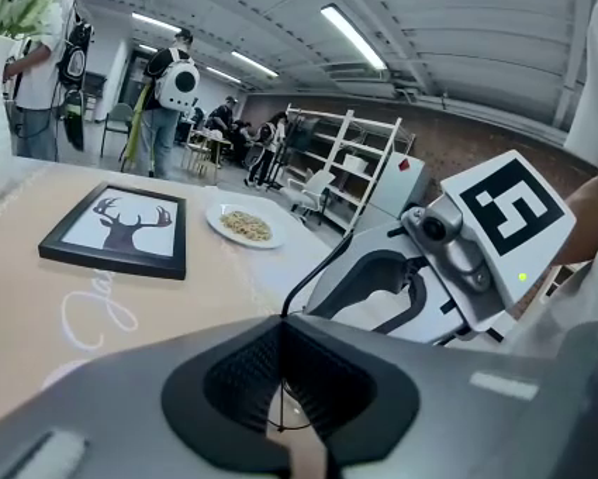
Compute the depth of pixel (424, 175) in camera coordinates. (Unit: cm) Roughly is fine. Maybe 269 centimeters.
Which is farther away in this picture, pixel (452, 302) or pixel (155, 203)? Pixel (155, 203).
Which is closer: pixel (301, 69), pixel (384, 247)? Looks like pixel (384, 247).
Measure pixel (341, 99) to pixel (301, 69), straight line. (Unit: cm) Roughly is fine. Roughly 114 centimeters in a straight line.
